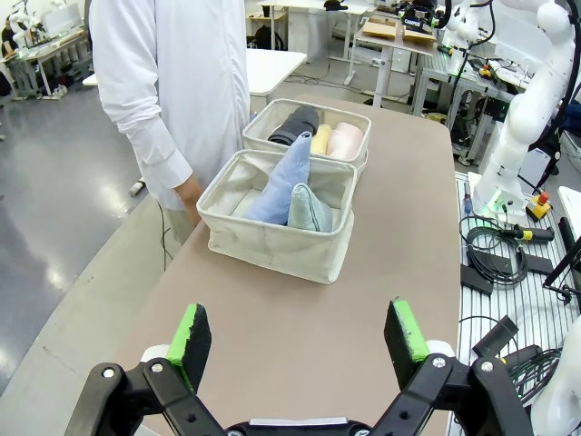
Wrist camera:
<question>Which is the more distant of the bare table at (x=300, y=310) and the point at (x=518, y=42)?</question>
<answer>the point at (x=518, y=42)</answer>
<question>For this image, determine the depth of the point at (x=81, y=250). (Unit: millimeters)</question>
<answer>1773 mm</answer>
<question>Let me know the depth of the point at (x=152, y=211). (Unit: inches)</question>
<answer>79.4 in</answer>
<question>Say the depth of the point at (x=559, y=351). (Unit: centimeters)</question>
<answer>58.7 cm</answer>
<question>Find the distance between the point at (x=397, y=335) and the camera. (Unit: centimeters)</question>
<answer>11.9 cm</answer>
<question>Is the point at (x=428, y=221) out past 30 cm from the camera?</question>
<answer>yep</answer>
